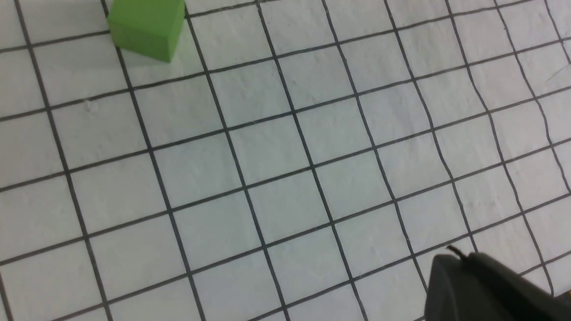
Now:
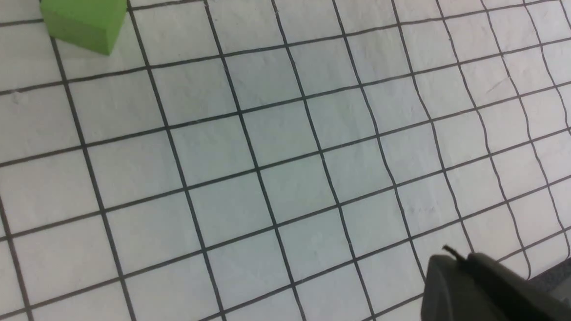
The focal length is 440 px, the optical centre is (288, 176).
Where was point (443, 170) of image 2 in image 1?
[502, 163]
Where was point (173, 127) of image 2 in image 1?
[231, 128]
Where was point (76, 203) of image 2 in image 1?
[145, 204]
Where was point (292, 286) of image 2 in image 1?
[350, 282]
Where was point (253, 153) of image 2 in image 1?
[307, 152]
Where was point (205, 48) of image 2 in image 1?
[259, 50]
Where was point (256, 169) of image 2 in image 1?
[311, 167]
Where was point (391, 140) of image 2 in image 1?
[446, 133]
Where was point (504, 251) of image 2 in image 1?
[570, 245]
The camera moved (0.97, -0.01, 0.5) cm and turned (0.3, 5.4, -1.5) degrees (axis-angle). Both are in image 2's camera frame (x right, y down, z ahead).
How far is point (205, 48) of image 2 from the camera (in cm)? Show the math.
In image 1: (259, 50)
Lens distortion: small
Corrected for the turn = (259, 50) rotated by (-0.3, -5.4, 1.5) degrees = (220, 50)
Disparity in x = 220 - 205 = 15 px
Pixels from centre = 220 - 288 = -68 px
Depth = (focal length · move right - pixels from centre · move ahead) / disparity = (440 · 0.97 - (-68) · 0.5) / 15 = (426.8 - (-34)) / 15 = 460.8 / 15 = 30.7 cm
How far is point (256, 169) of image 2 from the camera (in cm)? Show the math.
In image 1: (311, 167)
Lens distortion: small
Corrected for the turn = (311, 167) rotated by (-0.3, -5.4, 1.5) degrees = (270, 169)
Disparity in x = 270 - 256 = 14 px
Pixels from centre = 270 - 288 = -18 px
Depth = (focal length · move right - pixels from centre · move ahead) / disparity = (440 · 0.97 - (-18) · 0.5) / 14 = (426.8 - (-9)) / 14 = 435.8 / 14 = 31.1 cm
